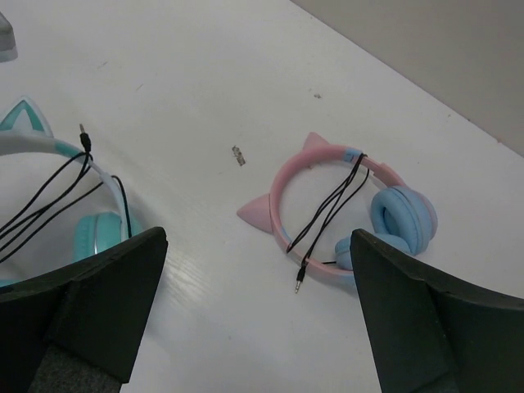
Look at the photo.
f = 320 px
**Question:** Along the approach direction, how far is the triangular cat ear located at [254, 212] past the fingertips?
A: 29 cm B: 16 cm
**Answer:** B

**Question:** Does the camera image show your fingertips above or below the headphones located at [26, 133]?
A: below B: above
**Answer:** A

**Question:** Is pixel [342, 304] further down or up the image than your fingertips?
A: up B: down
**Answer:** B

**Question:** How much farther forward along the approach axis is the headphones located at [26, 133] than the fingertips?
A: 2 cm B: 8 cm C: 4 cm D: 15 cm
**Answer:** D

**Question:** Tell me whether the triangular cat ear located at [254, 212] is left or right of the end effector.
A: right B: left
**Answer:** B

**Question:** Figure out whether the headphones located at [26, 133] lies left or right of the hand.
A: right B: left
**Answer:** B

